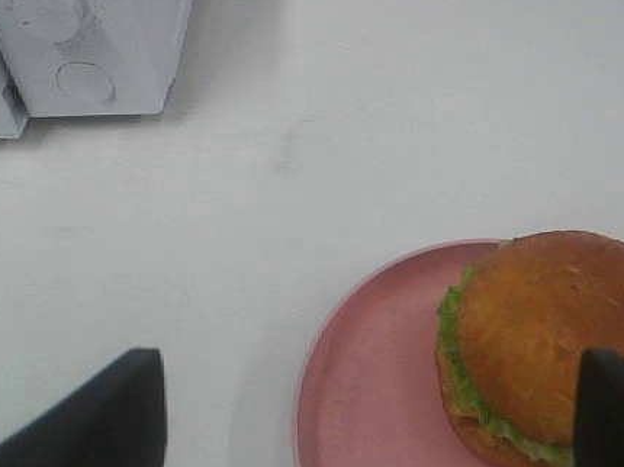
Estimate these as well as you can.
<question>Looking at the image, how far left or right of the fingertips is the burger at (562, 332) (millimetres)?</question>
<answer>That's 79 millimeters right.</answer>
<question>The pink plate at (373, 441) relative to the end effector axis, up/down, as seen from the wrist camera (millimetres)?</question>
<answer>Roughly 166 millimeters down.</answer>
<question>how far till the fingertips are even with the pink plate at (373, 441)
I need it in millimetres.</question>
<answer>Close to 197 millimeters.</answer>
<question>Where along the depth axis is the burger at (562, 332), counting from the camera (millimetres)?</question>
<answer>About 294 millimeters.</answer>
